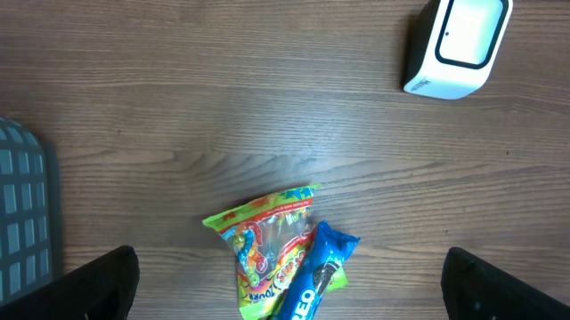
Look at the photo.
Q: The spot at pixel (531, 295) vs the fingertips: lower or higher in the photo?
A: Lower.
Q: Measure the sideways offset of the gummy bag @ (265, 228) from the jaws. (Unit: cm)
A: Left 2 cm.
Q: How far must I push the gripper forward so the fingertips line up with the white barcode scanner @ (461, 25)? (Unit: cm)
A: ~31 cm.
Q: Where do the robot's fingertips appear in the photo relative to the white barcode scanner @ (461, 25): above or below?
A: Below.
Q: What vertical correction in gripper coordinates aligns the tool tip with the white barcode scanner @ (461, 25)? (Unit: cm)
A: Up 7 cm.
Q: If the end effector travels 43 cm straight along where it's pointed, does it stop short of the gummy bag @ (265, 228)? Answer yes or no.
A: No.
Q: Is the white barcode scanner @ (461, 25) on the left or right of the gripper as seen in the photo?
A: Right.
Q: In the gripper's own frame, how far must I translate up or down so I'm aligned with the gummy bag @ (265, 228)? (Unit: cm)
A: Down 14 cm.
